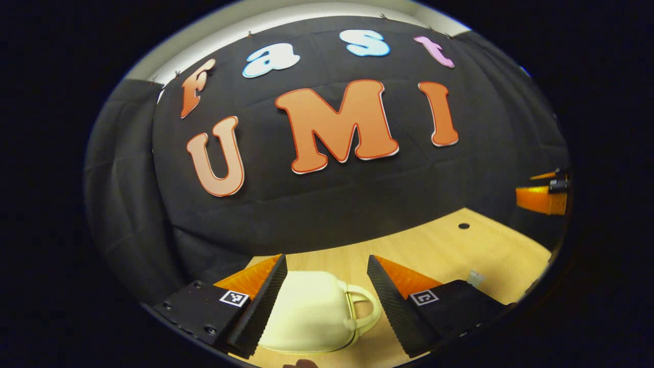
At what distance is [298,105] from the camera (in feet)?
1.61

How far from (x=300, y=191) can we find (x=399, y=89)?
61.1cm

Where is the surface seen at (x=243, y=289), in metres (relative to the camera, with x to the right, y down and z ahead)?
(-0.054, 0.075, 0.077)

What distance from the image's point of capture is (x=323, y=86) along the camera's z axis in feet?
1.56

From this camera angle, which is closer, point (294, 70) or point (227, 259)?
point (294, 70)

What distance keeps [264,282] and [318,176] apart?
52.6 cm

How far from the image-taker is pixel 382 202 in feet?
2.15

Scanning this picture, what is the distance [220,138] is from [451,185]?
3.340ft

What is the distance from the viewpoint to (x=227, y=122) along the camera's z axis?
19.60 inches

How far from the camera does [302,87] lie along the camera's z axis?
47.2 centimetres

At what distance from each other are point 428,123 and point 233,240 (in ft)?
3.48

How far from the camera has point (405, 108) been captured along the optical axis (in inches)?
20.40

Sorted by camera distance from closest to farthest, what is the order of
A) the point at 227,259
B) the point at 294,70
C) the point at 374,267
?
the point at 374,267 → the point at 294,70 → the point at 227,259

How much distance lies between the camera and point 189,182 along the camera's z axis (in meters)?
0.57

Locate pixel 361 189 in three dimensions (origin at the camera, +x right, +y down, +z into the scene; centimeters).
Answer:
(14.0, 0.8, 63.2)

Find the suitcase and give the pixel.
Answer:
[312, 312]

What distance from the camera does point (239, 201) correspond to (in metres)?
0.62

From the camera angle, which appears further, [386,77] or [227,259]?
[227,259]
